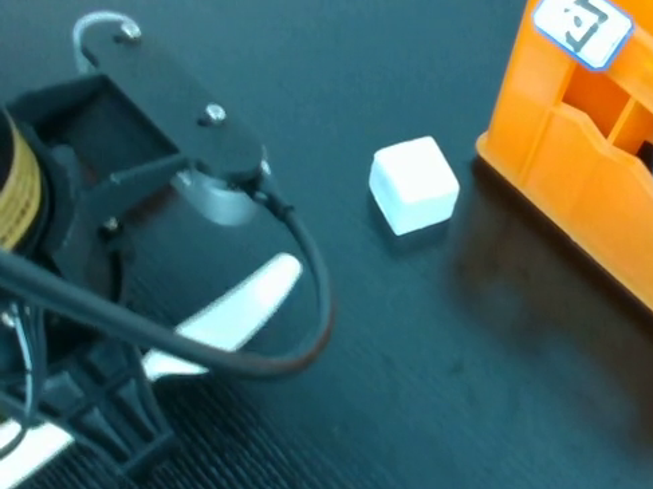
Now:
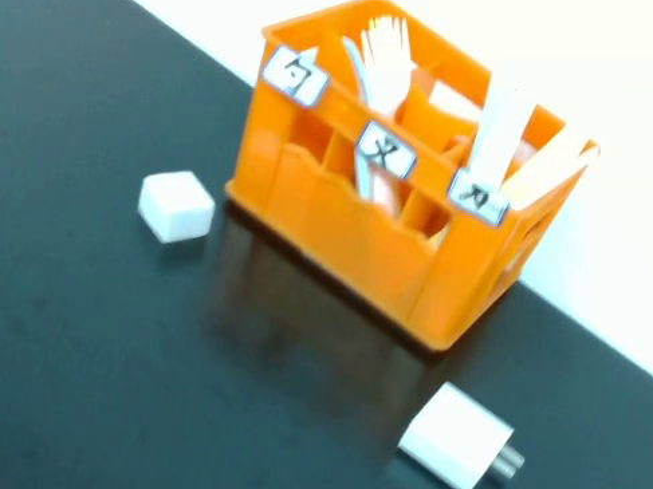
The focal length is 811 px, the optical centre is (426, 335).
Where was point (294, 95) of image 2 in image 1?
[577, 53]
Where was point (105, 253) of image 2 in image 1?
[327, 257]
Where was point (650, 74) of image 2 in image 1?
out of view
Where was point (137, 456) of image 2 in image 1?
out of view
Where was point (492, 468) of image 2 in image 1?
out of view
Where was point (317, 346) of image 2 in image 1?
[581, 386]
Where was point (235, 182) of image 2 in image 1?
[488, 142]
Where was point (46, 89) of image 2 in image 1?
[264, 15]
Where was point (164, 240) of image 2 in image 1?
[399, 232]
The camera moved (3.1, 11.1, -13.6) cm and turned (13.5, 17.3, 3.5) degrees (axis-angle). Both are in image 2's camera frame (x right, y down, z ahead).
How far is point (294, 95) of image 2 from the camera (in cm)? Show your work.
In image 1: (577, 53)
Lens distortion: small
Without the rotation = (577, 53) rotated by (-13.5, -17.3, -3.5) degrees = (317, 256)
Shift in y = 256 - 95 = 161 px
Pixels from centre = 256 - 335 = -79 px
Depth = (focal length · move down - pixels from centre · move ahead) / shift = (811 · 11.1 - (-79) · (-13.6)) / 161 = (9002.1 - 1074.4) / 161 = 7927.7 / 161 = 49.2 cm
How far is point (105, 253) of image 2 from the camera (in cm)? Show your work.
In image 1: (327, 257)
Lens distortion: small
Without the rotation = (327, 257) rotated by (-13.5, -17.3, -3.5) degrees = (59, 467)
Shift in y = 467 - 253 = 214 px
Pixels from centre = 467 - 335 = 132 px
Depth = (focal length · move down - pixels from centre · move ahead) / shift = (811 · 11.1 - 132 · (-13.6)) / 214 = (9002.1 - (-1795.2)) / 214 = 10797.3 / 214 = 50.5 cm
